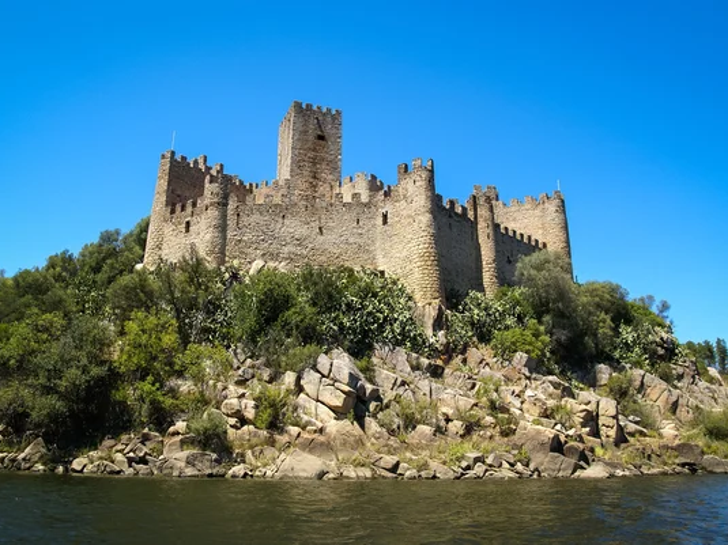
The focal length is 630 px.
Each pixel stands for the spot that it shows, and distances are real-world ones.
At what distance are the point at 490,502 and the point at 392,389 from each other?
12.3m

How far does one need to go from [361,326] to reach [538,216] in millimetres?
26226

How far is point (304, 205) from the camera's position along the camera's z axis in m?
43.9

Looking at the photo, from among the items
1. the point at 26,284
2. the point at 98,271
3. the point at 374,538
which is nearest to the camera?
the point at 374,538

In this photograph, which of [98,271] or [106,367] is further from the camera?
[98,271]

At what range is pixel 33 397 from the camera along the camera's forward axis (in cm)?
2884

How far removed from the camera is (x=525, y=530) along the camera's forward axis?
16.1m

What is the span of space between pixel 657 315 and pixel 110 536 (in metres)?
47.6

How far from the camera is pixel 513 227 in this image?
55977 millimetres

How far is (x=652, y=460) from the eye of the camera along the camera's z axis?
104 ft

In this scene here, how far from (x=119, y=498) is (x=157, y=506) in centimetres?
220

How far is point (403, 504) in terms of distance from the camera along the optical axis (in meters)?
19.4

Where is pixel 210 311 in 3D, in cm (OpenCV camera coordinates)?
(-894, 229, 3668)

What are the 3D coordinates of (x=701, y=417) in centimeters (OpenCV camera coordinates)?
(1969, 849, 3703)

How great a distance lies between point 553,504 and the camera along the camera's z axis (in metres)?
19.9

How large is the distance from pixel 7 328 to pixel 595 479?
99.4 feet

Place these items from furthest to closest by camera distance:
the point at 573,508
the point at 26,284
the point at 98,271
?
1. the point at 98,271
2. the point at 26,284
3. the point at 573,508

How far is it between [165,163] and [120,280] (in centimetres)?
1282

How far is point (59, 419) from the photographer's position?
95.1ft

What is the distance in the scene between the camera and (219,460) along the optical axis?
26.8m

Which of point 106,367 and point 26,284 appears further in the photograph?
point 26,284

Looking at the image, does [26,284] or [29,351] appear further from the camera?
[26,284]

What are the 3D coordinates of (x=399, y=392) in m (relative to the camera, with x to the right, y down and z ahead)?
(1.79, 6.06, 32.00)
